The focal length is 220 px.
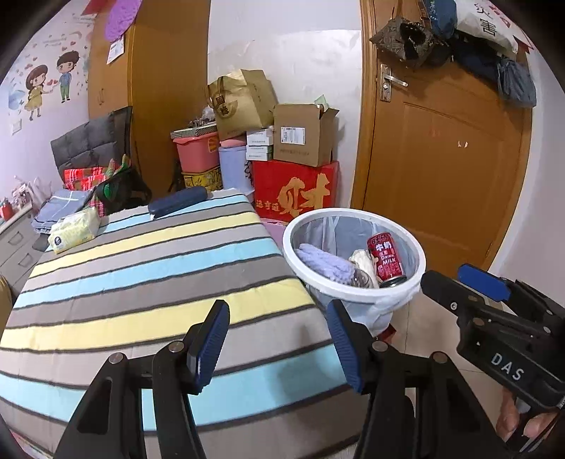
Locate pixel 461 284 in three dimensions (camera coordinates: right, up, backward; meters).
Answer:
(0.114, -0.023, -0.099)

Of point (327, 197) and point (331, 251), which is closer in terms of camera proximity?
point (331, 251)

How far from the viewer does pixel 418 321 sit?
0.750m

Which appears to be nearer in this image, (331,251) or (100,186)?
(331,251)

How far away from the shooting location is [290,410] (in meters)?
0.139

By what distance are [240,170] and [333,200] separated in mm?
482

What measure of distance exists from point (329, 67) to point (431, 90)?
46.6cm

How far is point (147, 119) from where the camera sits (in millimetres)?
784

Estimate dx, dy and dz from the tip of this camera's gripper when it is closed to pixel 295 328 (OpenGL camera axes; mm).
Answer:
(16, -48, -79)

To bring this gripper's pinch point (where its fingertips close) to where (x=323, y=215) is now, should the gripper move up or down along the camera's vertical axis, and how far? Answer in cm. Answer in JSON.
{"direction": "up", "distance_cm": 9.6}

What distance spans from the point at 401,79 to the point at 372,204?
625mm

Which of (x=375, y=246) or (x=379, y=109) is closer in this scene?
(x=375, y=246)

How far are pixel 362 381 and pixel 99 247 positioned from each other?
476mm

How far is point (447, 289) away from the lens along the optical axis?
4.07 inches

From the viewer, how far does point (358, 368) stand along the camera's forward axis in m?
0.066

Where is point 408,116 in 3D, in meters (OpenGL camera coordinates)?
(0.540, 0.549, -0.668)

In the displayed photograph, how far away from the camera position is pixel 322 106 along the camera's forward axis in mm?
711

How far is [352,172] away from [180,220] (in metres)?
0.845

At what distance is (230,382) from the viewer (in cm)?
16.0

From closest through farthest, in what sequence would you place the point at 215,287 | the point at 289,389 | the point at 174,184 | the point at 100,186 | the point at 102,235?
the point at 289,389 < the point at 215,287 < the point at 102,235 < the point at 100,186 < the point at 174,184

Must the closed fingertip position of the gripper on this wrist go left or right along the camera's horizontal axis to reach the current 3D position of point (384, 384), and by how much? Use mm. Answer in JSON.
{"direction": "right", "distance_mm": 34}

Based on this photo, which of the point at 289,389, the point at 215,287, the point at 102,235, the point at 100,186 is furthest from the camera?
the point at 100,186

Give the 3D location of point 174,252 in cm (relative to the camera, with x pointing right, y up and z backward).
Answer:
(-16.9, -0.8, -31.8)

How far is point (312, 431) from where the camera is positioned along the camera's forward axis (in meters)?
0.123

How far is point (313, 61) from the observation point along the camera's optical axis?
2.397 ft

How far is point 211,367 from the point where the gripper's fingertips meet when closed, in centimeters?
6.2

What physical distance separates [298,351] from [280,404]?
5.6cm
